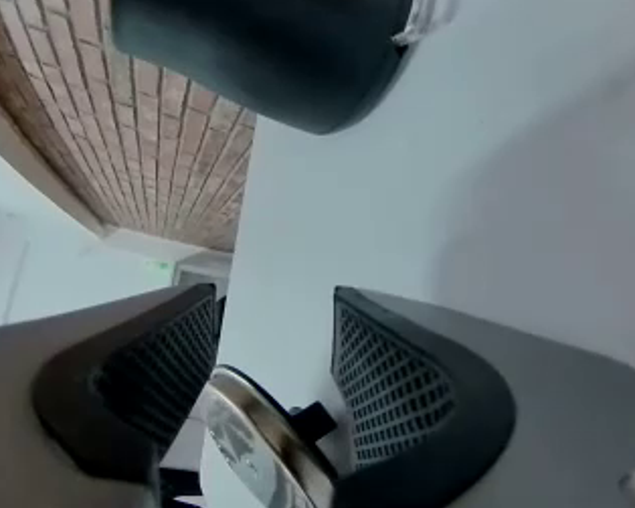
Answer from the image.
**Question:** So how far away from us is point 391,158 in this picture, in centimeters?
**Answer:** 14.0 centimeters.

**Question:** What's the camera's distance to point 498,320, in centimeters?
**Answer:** 9.0 centimeters.

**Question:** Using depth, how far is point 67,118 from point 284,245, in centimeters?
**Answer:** 81.3 centimeters.

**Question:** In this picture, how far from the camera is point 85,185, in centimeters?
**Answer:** 122.6 centimeters.

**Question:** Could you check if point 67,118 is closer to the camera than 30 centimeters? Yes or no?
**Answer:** No.

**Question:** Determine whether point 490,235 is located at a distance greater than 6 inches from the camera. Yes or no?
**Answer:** No.

